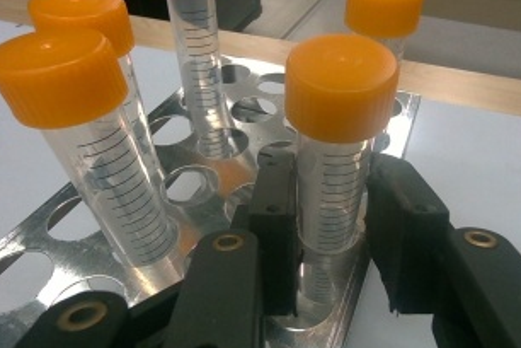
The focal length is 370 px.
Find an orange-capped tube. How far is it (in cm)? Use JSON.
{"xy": [55, 72], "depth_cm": 6.2}
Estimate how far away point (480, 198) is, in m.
0.224
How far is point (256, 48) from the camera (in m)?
0.394
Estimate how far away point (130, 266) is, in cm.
9.7
